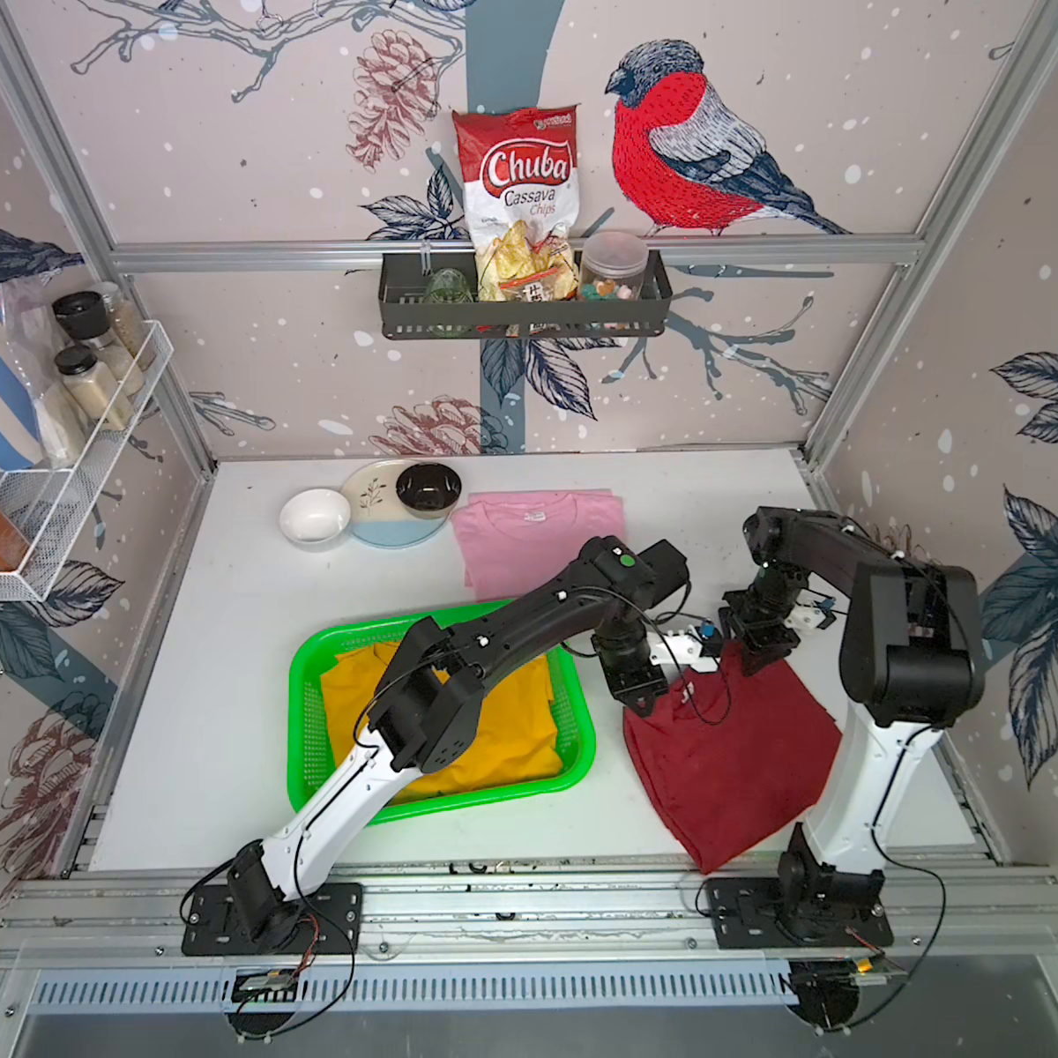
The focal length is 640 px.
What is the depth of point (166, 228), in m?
0.936
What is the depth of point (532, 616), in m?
0.613
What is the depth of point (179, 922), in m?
0.742
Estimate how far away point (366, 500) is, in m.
1.160
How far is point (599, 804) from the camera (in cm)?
82.4
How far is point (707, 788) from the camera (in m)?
0.829
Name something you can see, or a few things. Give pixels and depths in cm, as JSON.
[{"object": "red cassava chips bag", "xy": [520, 189], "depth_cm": 80.8}, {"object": "clear candy container", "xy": [615, 262], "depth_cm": 83.2}, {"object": "black bowl", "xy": [428, 488], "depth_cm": 114.6}, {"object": "green jar on shelf", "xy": [449, 283], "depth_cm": 92.0}]
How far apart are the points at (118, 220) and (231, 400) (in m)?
0.345
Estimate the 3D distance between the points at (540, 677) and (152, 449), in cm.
76.3
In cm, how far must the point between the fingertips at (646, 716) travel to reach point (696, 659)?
11.5
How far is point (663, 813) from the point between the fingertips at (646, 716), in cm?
11.8
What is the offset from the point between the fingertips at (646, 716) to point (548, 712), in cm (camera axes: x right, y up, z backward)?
-12.3, -0.8, -3.8
